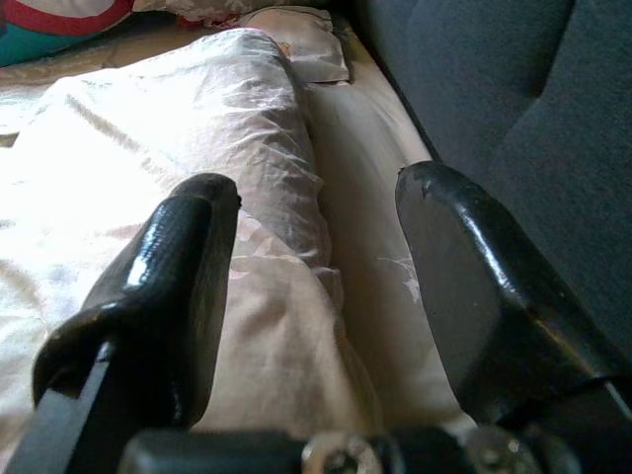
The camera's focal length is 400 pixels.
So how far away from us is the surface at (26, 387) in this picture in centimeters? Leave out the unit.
23.7
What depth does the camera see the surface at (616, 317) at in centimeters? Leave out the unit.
23.1
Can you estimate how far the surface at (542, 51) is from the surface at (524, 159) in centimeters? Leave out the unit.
7.5
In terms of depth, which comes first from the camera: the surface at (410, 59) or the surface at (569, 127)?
surface at (569, 127)
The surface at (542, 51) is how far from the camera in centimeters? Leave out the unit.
26.4
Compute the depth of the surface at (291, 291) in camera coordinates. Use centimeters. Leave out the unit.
25.3
